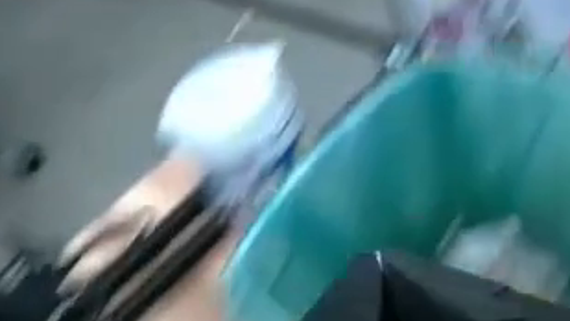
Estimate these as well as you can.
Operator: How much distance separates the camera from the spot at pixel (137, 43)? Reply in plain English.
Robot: 9 feet, roughly.
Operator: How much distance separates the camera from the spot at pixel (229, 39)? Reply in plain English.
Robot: 8 feet, roughly.
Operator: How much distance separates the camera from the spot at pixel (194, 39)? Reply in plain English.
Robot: 9 feet, roughly.
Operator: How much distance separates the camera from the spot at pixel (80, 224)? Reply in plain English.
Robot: 7 feet, roughly.
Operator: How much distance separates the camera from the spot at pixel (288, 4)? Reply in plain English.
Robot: 9 feet, roughly.
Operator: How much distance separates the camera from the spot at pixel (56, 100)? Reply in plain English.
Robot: 9 feet, roughly.
